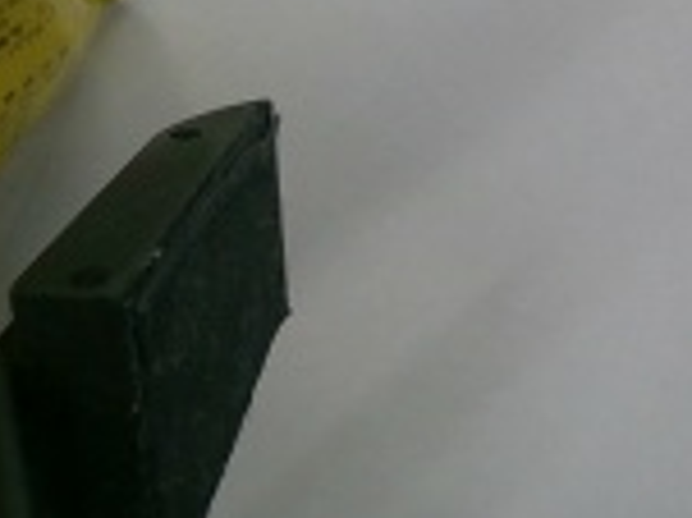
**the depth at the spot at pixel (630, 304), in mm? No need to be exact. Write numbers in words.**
One hundred seventy-two millimetres.

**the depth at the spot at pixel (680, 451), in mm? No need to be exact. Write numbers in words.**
One hundred sixty-three millimetres.

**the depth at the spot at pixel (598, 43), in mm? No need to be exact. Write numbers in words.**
One hundred ninety-two millimetres.

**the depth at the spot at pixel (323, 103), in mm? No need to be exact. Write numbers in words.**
One hundred eighty-three millimetres.

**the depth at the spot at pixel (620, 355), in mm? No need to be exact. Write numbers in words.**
One hundred sixty-nine millimetres.

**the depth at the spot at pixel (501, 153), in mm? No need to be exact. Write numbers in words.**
One hundred eighty-one millimetres.

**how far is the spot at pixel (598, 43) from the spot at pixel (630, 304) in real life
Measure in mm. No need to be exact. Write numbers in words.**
Fifty-five millimetres.

